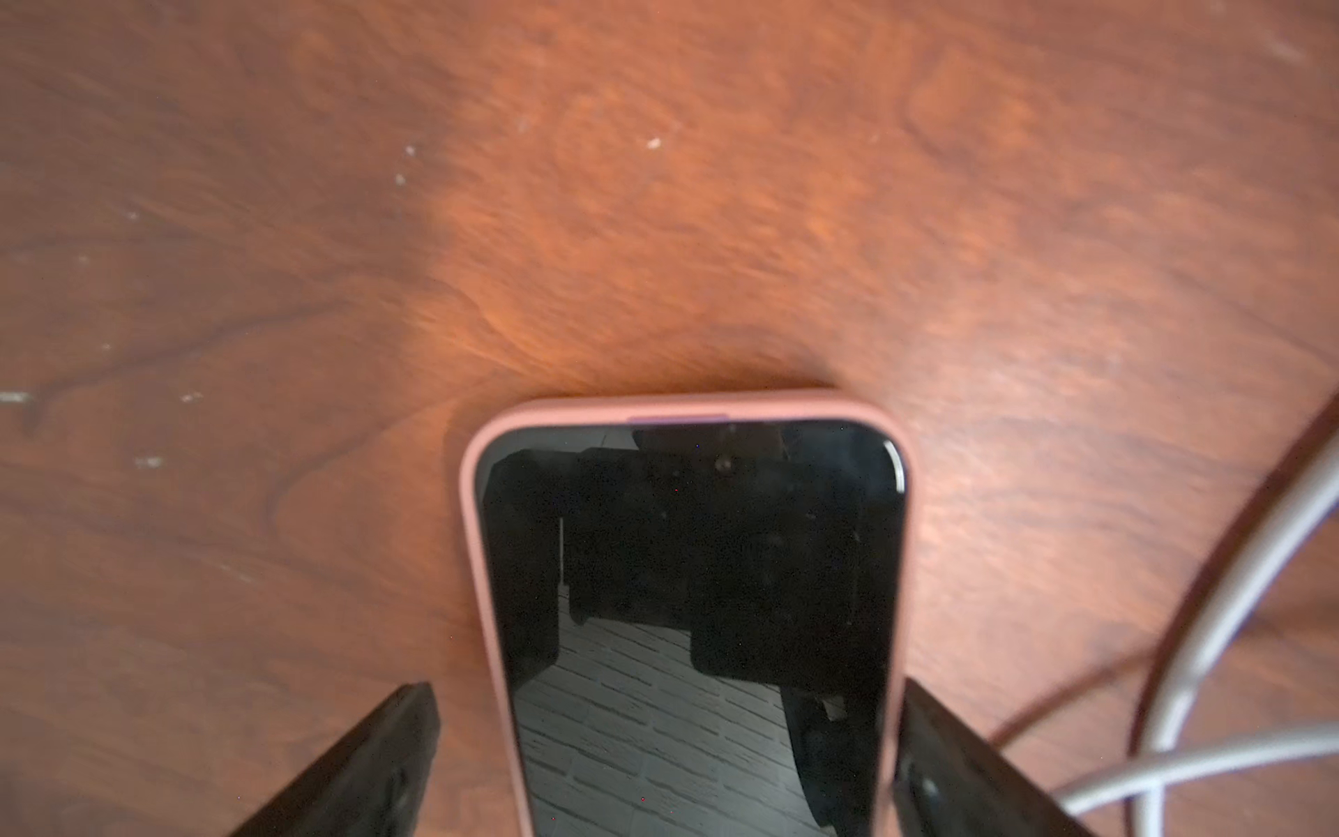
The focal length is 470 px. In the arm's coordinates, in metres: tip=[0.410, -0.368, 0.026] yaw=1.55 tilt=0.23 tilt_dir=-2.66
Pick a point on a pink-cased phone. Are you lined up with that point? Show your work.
Pink-cased phone: pixel (688, 616)
Spot straight below the gripper: (661, 691)
Gap right in the image ≈ 0.005 m
Gap up in the image ≈ 0.017 m
Image right, in the arm's axes = (cos(yaw), sin(yaw)) = (cos(1.55), sin(1.55)) = (0.021, 1.000)
Image up, in the arm's axes = (-sin(yaw), cos(yaw)) = (-1.000, 0.021)
Move = gap right × image right + gap up × image up = 0.005 × (0.021, 1.000) + 0.017 × (-1.000, 0.021) = (-0.017, 0.005) m
Target = tip + move = (0.410, -0.368) + (-0.017, 0.005) = (0.393, -0.363) m
Distance to move = √((-0.017)² + 0.005²) = 0.018 m
Lined up (within 0.02 m)? 0.018 < 0.02, so yes
